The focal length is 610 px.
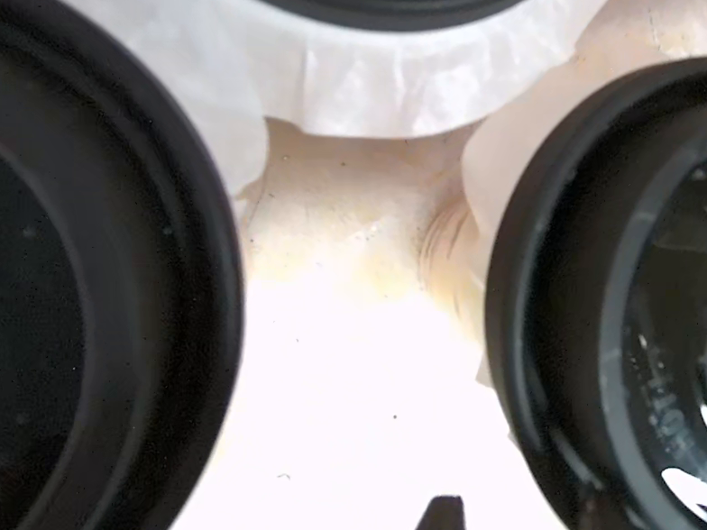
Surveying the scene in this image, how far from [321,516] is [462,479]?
0.057 m

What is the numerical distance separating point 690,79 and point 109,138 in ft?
0.257

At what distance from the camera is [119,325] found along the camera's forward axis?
73mm

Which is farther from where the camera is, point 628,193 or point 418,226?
point 418,226

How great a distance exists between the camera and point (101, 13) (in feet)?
0.265

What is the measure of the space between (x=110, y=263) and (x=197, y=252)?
0.012m

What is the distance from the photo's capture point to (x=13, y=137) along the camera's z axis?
69mm

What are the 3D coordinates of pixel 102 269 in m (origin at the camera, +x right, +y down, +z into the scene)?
(-0.024, 0.000, 0.072)

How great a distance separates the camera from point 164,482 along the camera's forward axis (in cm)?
8.4

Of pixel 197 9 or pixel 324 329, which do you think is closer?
pixel 197 9

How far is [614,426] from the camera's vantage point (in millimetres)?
77

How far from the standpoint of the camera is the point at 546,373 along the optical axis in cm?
8.6

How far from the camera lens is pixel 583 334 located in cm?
7.9

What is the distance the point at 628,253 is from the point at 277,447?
0.207 m

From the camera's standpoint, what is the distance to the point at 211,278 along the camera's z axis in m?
0.083

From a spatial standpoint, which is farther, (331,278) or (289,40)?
(331,278)

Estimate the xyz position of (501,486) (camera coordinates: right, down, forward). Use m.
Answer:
(0.066, 0.088, 0.266)

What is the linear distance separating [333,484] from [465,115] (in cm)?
20.2

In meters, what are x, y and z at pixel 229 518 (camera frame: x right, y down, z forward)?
(-0.041, 0.087, 0.262)

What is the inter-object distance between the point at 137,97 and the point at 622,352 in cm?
6.7

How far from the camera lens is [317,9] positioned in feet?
0.258
